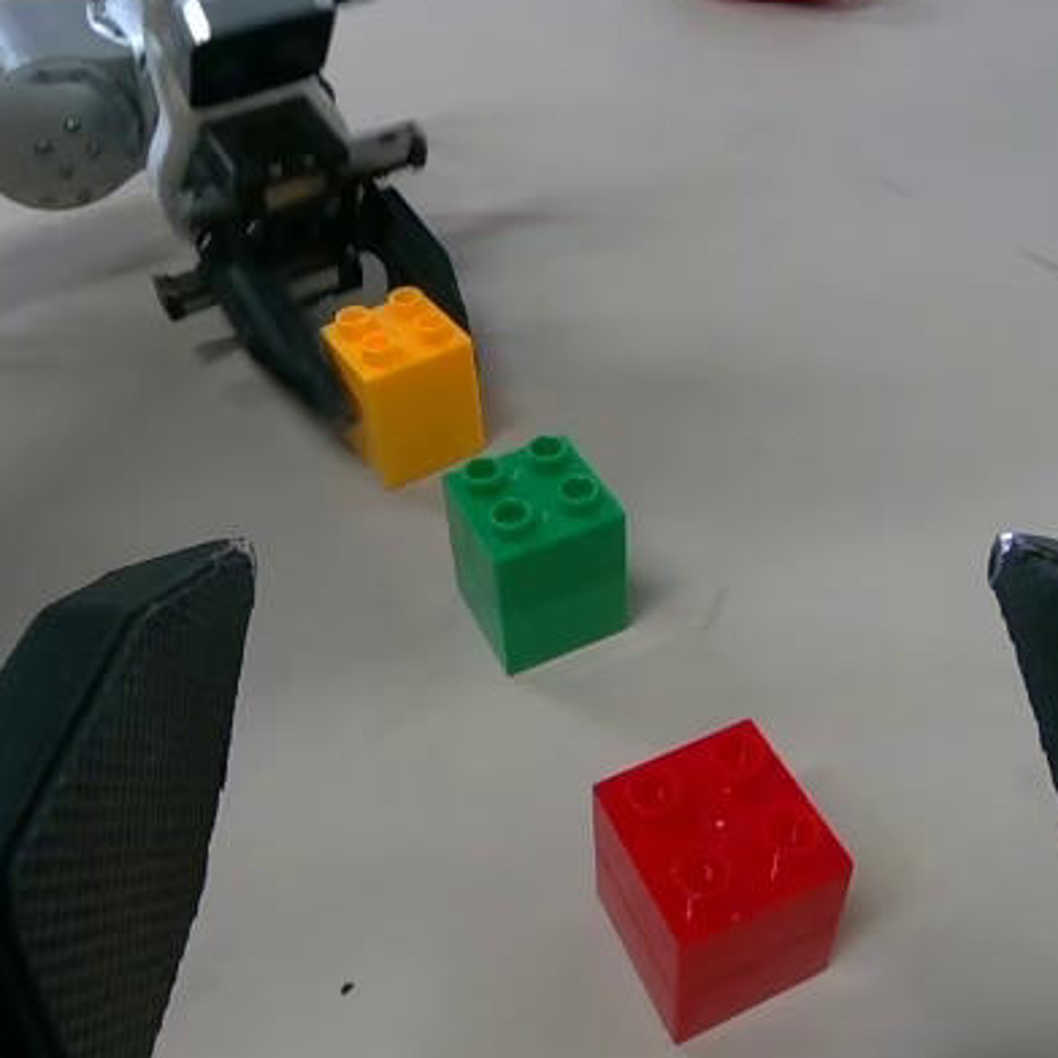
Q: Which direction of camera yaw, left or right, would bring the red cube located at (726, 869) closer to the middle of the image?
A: Right
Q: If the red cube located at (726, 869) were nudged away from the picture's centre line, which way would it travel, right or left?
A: Right
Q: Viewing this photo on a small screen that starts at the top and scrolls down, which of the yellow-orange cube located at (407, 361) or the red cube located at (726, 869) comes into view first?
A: The yellow-orange cube
